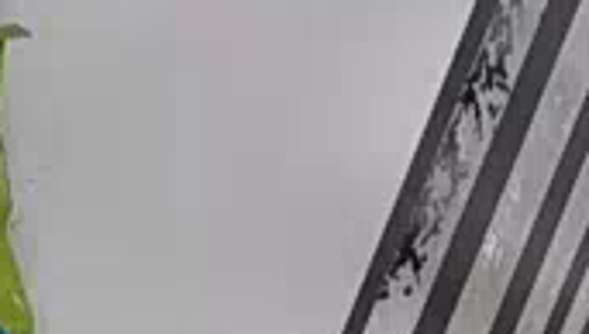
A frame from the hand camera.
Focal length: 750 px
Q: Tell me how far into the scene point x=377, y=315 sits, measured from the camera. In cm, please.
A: 257.7 cm
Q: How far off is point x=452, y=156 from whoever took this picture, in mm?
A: 2674 mm
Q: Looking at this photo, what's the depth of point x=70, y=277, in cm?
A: 39.9 cm
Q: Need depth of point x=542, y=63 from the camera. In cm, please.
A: 309.6 cm
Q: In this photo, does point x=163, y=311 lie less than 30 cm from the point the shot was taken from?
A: no
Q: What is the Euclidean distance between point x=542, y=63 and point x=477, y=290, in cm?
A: 97.5 cm
